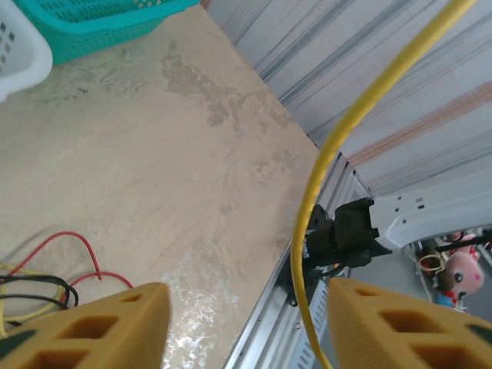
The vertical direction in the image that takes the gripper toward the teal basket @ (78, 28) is up.
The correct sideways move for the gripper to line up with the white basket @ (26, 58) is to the left.
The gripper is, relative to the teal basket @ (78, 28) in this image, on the right.
